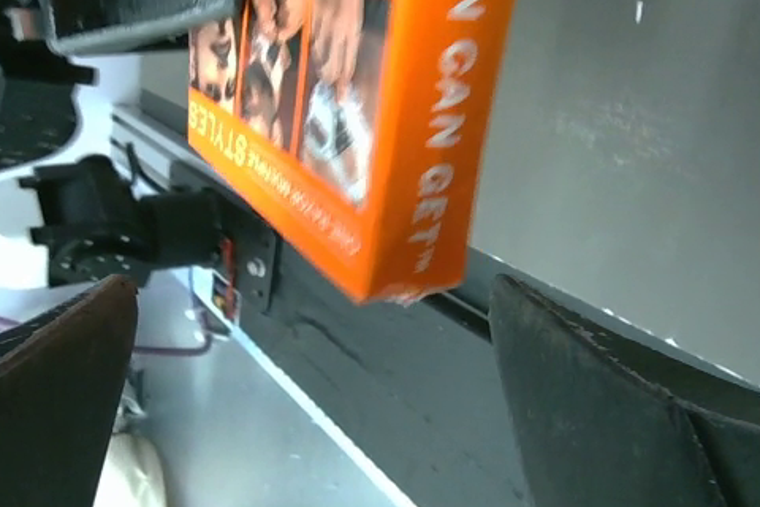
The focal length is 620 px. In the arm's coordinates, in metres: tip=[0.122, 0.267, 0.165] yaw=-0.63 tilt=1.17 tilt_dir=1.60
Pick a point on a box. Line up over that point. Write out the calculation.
Box: pixel (339, 103)
Spot straight below the gripper: (646, 244)
Error right in the image ≈ 0.024 m, ignoring height (the point only appears left of the landing spot because of the viewpoint)
Error up in the image ≈ 0.041 m
Image right, in the arm's axes = (cos(yaw), sin(yaw)) = (cos(-0.63), sin(-0.63)) = (0.808, -0.589)
Image up, in the arm's axes = (-sin(yaw), cos(yaw)) = (0.589, 0.808)
Move = error right × image right + error up × image up = 0.024 × (0.808, -0.589) + 0.041 × (0.589, 0.808) = (0.044, 0.019) m
Target = tip + move = (0.122, 0.267) + (0.044, 0.019) = (0.166, 0.286) m
Length of the move = √(0.044² + 0.019²) = 0.048 m
Lined up already (within 0.02 m)? 0.048 ≥ 0.02, so no
